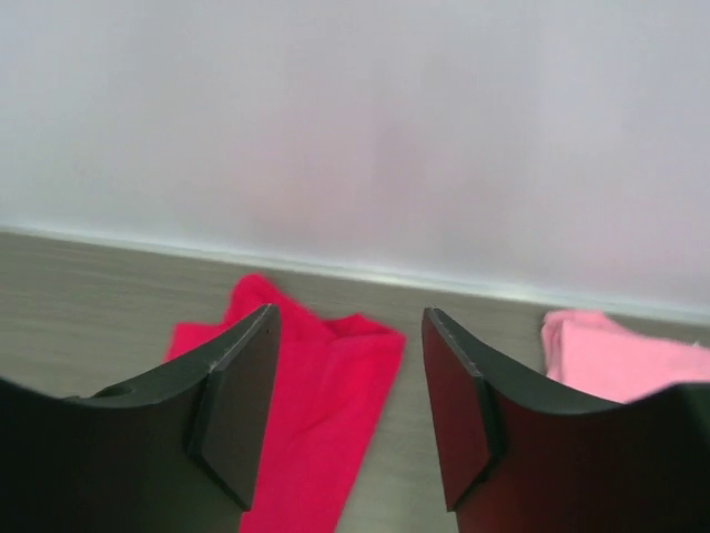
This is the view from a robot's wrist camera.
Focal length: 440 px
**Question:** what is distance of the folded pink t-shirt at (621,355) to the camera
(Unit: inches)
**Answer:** 16.1 inches

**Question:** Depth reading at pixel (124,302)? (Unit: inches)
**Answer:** 19.5 inches

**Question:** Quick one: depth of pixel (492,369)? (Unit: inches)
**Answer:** 3.6 inches

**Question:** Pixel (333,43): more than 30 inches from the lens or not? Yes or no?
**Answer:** no

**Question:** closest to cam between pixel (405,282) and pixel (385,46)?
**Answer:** pixel (385,46)

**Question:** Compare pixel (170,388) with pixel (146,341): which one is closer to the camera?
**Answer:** pixel (170,388)

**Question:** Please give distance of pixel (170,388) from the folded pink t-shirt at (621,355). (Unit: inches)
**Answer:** 17.5 inches

